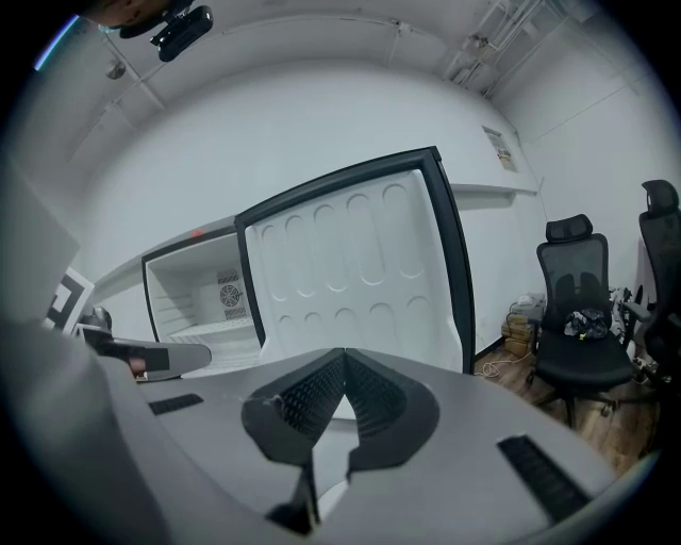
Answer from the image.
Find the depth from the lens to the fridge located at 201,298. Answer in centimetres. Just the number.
49.9

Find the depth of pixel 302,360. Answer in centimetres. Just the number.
8.6

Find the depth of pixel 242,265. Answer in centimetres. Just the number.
29.5

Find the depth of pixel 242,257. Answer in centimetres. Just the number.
29.4

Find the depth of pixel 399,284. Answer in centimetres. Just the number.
23.5

